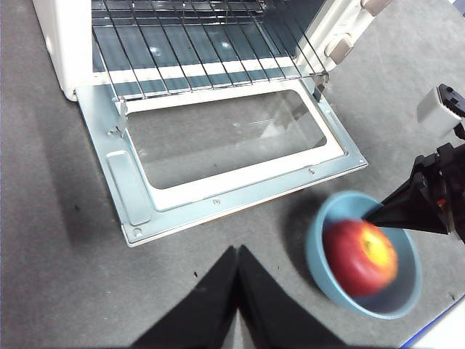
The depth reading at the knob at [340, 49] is 43 centimetres.
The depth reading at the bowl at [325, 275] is 30 centimetres.
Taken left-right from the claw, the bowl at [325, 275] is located 8 centimetres right.
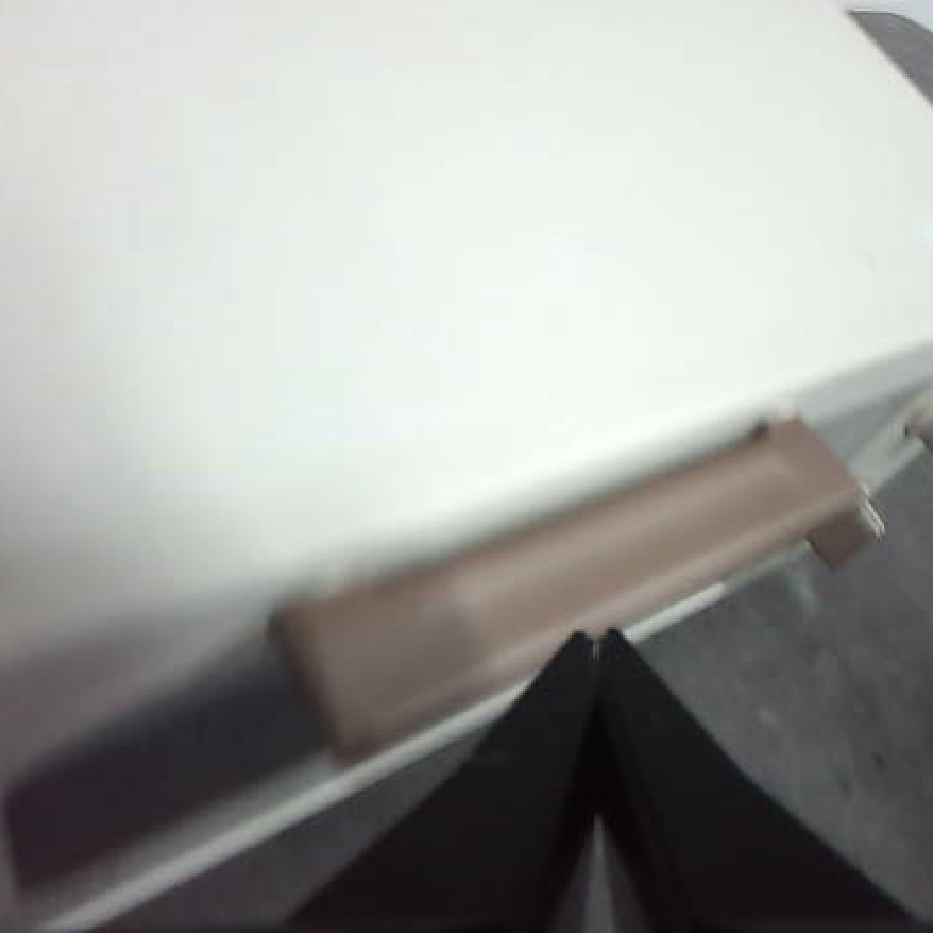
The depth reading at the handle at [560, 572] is 18 centimetres.
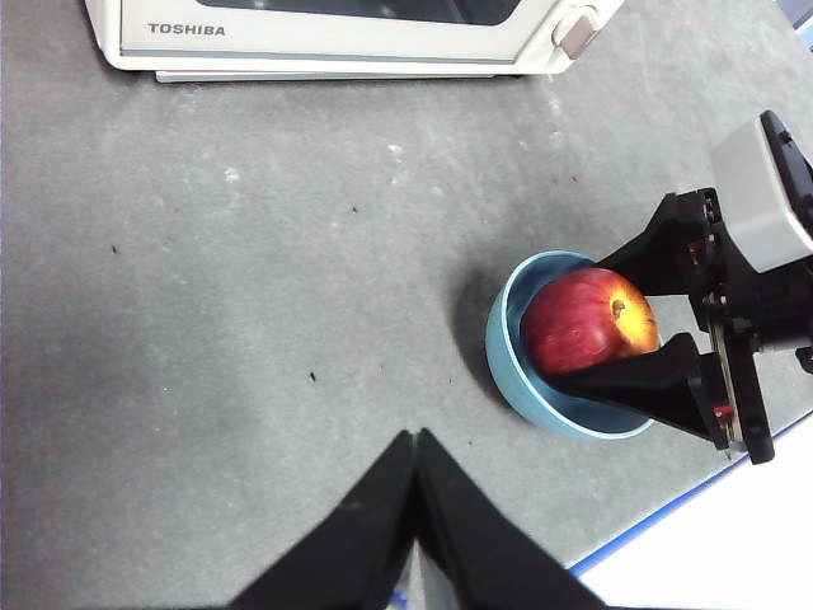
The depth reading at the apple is 33 centimetres.
